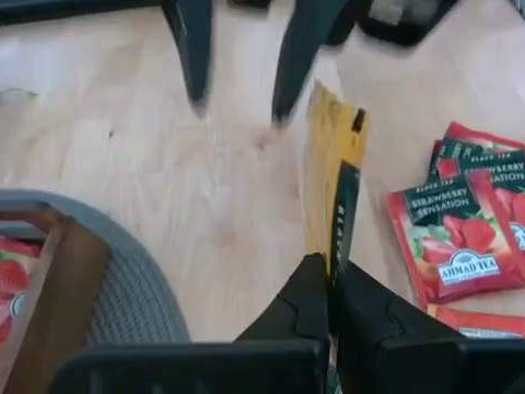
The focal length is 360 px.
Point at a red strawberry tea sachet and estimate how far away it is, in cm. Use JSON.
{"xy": [463, 256], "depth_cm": 20.7}
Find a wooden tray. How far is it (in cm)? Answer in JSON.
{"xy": [51, 324], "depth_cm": 18.2}
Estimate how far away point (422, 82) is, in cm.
29.8
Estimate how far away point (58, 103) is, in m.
0.324
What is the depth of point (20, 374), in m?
0.162
